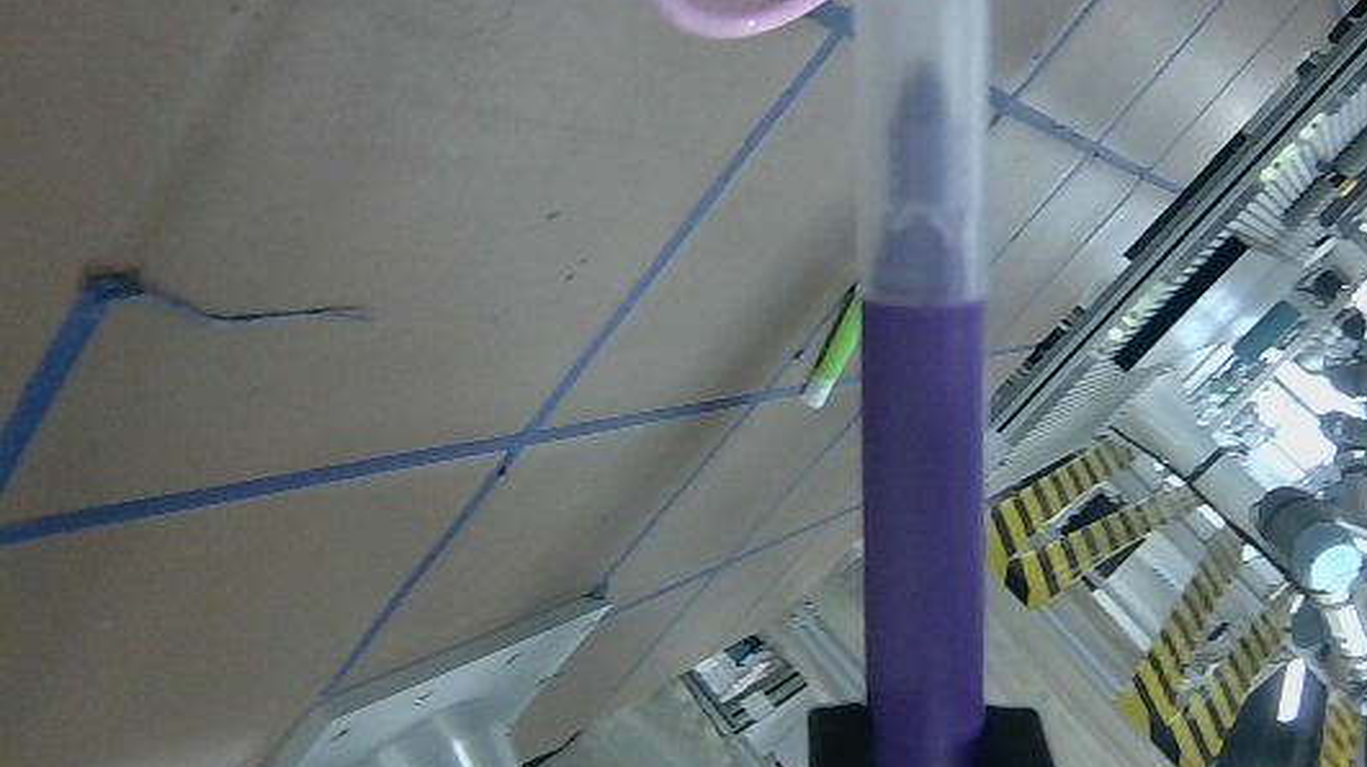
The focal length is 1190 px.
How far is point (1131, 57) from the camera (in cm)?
82.0
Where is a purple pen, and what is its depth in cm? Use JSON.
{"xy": [922, 24], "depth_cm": 12.9}
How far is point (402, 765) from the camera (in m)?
0.707
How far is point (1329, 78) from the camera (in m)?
1.843
